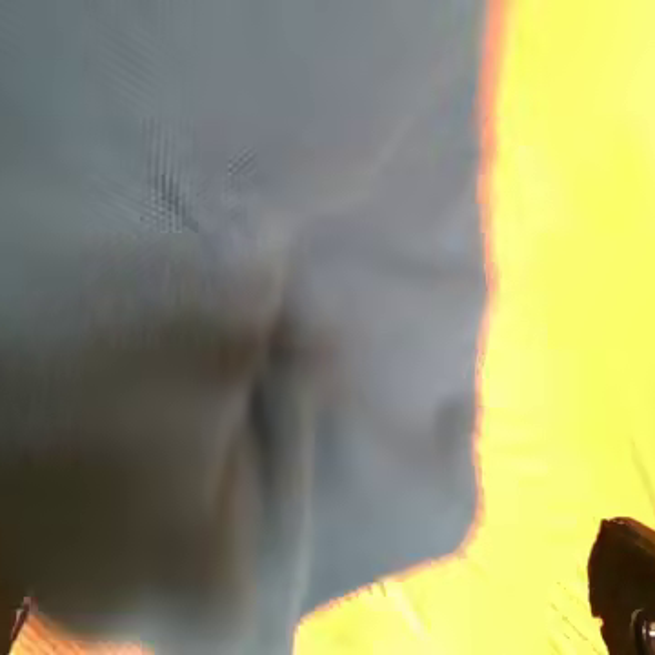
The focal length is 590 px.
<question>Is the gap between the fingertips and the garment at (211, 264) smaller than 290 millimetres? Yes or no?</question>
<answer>yes</answer>
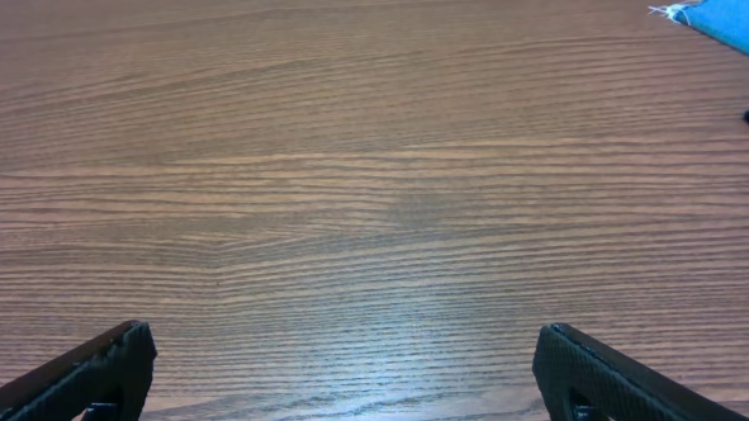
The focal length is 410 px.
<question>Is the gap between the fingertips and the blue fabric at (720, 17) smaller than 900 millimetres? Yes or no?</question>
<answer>yes</answer>
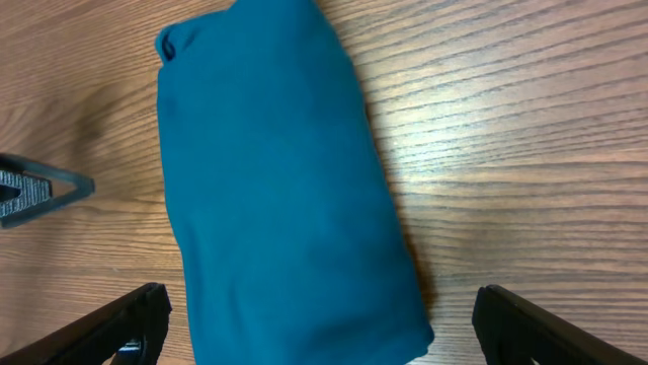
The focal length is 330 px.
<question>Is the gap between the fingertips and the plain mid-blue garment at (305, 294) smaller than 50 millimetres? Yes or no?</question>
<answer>no</answer>
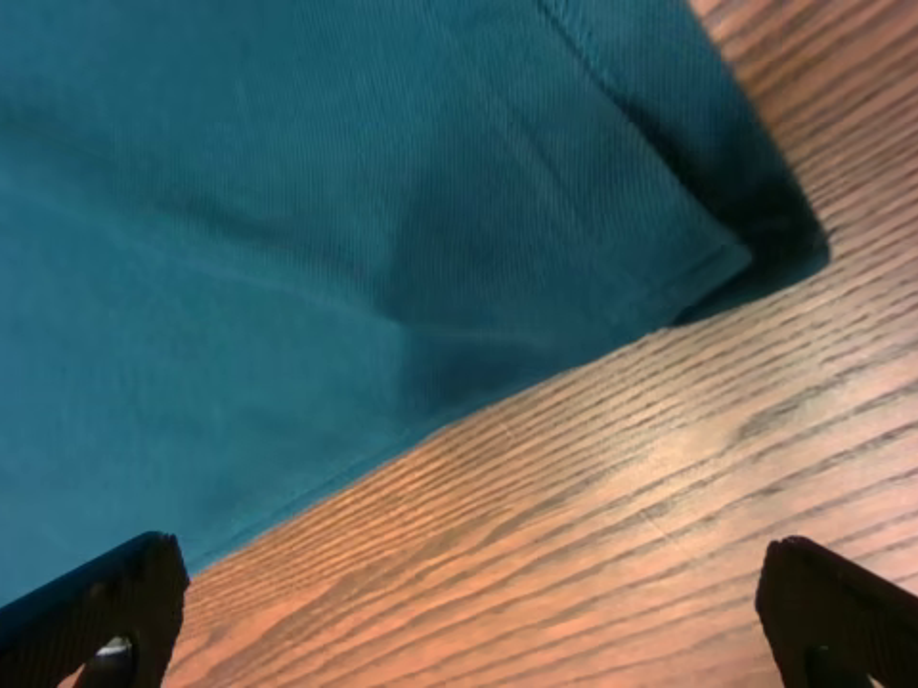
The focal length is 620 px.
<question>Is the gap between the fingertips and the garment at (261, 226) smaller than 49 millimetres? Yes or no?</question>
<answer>no</answer>
